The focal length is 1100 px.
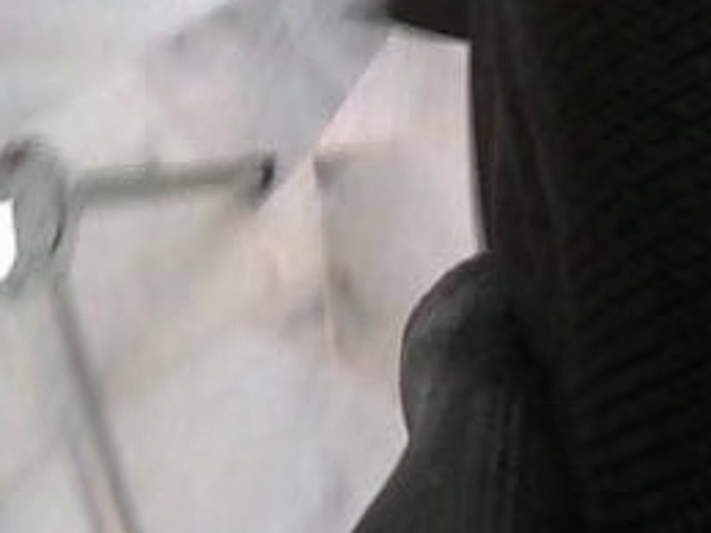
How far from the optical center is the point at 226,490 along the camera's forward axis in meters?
0.831

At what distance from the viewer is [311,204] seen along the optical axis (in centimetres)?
93.3

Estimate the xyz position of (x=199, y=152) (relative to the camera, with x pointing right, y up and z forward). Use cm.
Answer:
(-13.1, 9.7, 98.0)

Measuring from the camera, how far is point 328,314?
88.1cm

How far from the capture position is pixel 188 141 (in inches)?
38.95

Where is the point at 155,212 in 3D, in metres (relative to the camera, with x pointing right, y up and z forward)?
(-0.163, 0.044, 0.959)

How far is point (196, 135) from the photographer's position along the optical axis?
0.989m

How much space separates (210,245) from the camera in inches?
36.75

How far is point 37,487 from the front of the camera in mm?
865

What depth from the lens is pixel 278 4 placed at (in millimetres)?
1048

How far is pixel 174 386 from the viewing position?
881mm

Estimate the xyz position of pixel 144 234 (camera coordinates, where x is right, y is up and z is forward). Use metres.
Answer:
(-0.171, 0.026, 0.951)

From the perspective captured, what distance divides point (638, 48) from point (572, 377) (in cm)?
1.7
